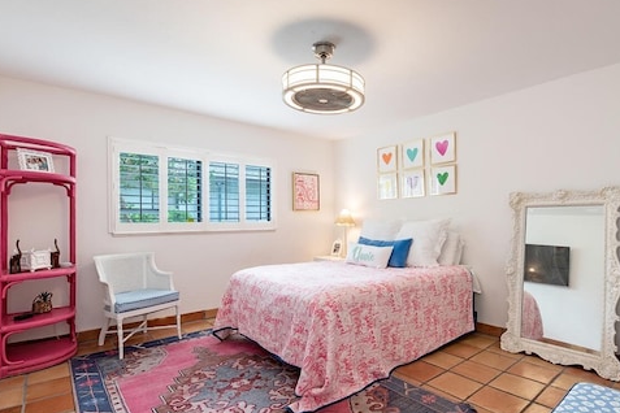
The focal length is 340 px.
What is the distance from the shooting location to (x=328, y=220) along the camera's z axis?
5340mm

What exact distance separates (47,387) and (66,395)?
0.24 metres

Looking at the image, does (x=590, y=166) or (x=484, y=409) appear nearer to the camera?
(x=484, y=409)

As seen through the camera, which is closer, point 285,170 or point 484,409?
point 484,409

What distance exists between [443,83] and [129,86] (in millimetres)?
2916

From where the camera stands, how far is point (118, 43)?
2.59 m

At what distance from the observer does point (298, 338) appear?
2348 millimetres

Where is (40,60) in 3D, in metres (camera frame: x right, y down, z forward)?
(-2.06, -1.13, 2.93)

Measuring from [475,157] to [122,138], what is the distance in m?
3.69

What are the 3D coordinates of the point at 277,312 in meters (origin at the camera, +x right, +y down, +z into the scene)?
(-0.23, 0.81, 2.61)

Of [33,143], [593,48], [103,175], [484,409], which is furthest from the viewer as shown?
[103,175]

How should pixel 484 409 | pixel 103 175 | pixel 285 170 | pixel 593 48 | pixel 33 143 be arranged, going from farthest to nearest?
1. pixel 285 170
2. pixel 103 175
3. pixel 33 143
4. pixel 593 48
5. pixel 484 409

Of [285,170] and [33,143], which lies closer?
[33,143]

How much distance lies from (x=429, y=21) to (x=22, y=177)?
323cm

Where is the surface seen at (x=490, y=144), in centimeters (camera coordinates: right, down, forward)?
(188, -63, 336)

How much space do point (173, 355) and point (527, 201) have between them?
3.43m

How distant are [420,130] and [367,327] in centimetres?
263

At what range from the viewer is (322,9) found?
2.06 m

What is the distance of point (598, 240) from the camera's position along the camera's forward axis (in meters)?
2.50

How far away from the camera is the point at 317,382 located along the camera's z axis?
216 centimetres

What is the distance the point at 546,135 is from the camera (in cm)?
294

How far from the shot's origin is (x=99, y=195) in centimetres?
364

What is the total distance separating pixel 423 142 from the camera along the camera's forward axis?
4.01 metres
